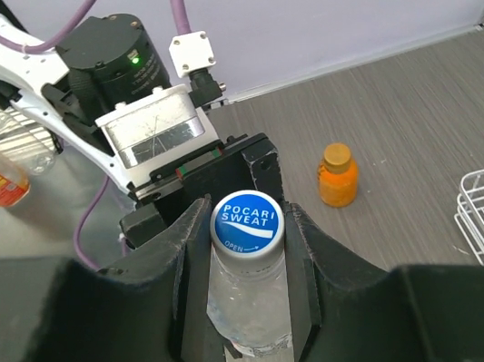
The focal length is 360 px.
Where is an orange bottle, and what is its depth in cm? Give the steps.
Location: (338, 183)
Edge pixels: (317, 175), (358, 175)
Apparent size = 358 − 317 = 41 px
Actual size ≈ 6.1 cm
Distance = focal length × actual size ÷ apparent size = 360 × 6.1 ÷ 41 = 53.6 cm
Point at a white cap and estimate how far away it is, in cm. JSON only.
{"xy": [247, 221], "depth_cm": 13.1}
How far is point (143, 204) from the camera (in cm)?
21.2
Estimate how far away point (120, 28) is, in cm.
23.0
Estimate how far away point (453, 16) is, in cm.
79.8
